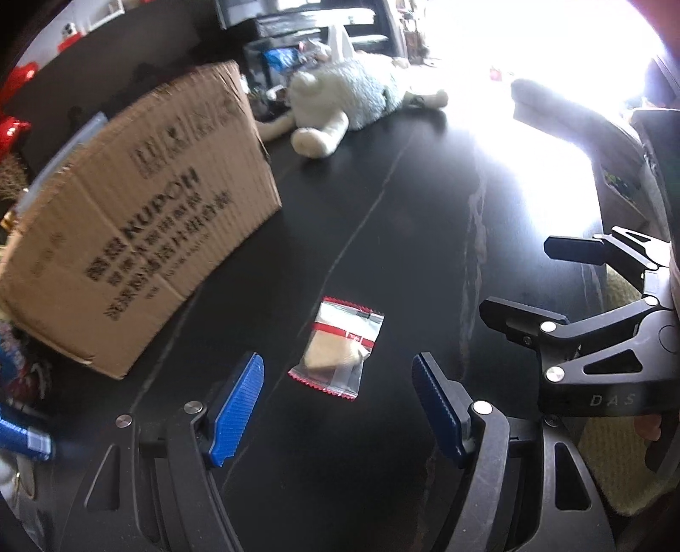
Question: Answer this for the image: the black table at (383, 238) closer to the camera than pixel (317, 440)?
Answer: no

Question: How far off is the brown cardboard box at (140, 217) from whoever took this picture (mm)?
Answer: approximately 131 mm

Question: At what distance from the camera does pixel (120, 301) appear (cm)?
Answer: approximately 14 cm

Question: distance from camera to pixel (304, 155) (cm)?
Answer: approximately 28 cm

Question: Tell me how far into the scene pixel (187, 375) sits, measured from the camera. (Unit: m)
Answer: approximately 0.17 m

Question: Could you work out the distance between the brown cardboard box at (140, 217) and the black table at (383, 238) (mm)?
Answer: approximately 184 mm

